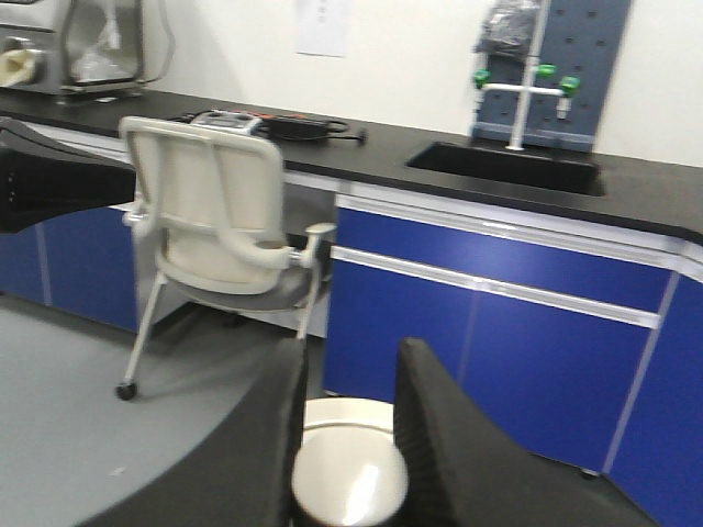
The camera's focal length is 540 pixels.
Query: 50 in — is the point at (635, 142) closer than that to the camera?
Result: no
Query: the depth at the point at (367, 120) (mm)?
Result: Roughly 2089 mm.
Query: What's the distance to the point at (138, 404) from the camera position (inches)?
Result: That's 64.7 in.
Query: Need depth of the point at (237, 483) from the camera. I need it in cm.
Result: That's 6.9 cm.
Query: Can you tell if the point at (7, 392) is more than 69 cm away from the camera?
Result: yes
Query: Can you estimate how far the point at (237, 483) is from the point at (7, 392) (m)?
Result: ~1.928 m
